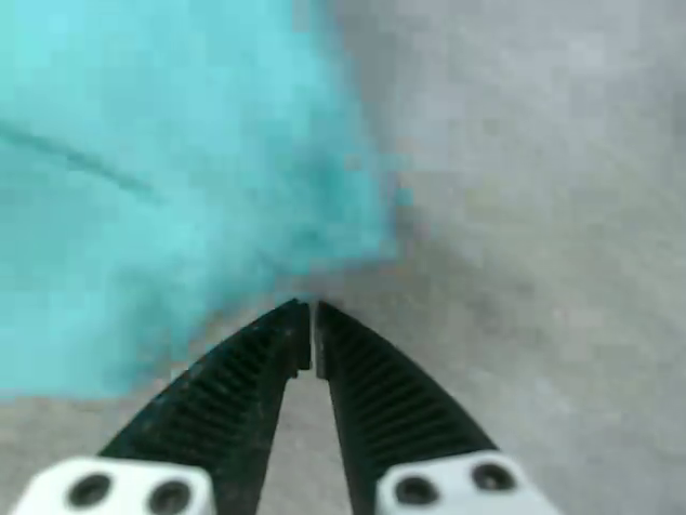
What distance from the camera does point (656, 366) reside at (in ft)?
0.431

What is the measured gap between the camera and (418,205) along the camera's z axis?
109 millimetres

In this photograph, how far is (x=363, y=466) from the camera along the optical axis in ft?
0.278

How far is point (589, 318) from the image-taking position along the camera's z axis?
0.124 meters

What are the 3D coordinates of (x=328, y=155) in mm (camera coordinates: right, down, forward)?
(-3, -21, 103)

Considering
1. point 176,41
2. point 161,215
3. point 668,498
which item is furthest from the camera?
point 668,498

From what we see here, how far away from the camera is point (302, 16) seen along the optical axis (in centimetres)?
8.9

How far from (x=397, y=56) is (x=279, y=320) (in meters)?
0.065

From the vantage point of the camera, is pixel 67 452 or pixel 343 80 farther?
pixel 67 452

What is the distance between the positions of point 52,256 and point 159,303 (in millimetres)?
27

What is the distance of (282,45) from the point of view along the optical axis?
0.091m

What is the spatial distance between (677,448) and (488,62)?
0.435ft

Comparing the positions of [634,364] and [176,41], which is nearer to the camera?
[176,41]

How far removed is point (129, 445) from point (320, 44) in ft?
0.258

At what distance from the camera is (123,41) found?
9.1cm

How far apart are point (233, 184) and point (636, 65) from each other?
3.25 inches

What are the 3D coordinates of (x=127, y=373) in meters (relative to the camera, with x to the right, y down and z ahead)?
(-0.061, 0.033, 0.140)

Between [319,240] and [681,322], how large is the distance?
9.2 cm

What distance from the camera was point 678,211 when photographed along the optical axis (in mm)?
107

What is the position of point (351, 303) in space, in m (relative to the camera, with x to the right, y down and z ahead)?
(0.002, 0.012, 0.125)

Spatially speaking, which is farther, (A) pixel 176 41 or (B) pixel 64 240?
(B) pixel 64 240

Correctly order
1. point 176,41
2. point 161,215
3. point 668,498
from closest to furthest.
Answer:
point 176,41 < point 161,215 < point 668,498

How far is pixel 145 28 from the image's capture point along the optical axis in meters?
0.090
